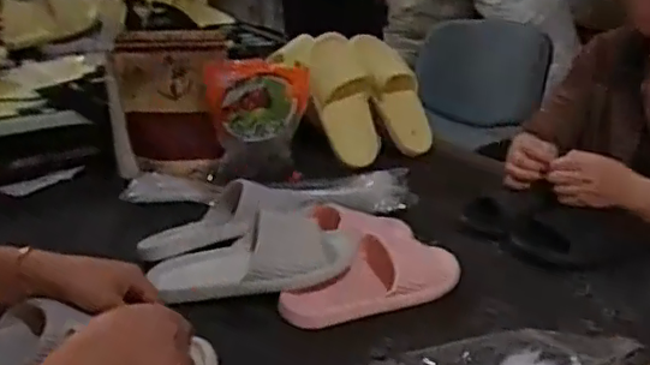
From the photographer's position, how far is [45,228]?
1213 mm

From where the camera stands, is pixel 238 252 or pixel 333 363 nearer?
pixel 333 363

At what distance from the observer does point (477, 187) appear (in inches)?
46.66

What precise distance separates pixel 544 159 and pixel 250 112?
48.4cm

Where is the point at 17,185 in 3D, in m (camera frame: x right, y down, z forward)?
(-0.530, 0.005, 1.209)

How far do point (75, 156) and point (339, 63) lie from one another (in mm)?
532

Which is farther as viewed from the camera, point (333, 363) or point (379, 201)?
point (379, 201)

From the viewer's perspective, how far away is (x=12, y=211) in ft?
3.877

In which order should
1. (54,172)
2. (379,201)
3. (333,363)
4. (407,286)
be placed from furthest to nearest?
(54,172) → (379,201) → (407,286) → (333,363)

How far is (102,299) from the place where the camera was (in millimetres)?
741

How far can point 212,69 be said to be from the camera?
3.877 feet

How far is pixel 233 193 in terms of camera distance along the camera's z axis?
103.0 centimetres

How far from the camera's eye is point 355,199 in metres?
1.168

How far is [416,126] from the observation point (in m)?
1.418

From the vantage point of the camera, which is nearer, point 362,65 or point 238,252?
point 238,252

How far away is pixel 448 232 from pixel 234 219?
32.6cm

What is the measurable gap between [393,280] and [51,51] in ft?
4.341

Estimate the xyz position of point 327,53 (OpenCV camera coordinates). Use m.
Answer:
(0.005, -0.254, 1.393)

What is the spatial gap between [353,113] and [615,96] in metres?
0.502

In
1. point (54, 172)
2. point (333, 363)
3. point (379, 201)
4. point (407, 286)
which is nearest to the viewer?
point (333, 363)

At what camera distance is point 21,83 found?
5.354 ft

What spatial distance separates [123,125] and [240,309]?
1.867ft

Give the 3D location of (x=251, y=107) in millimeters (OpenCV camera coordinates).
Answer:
(-124, -127, 1196)
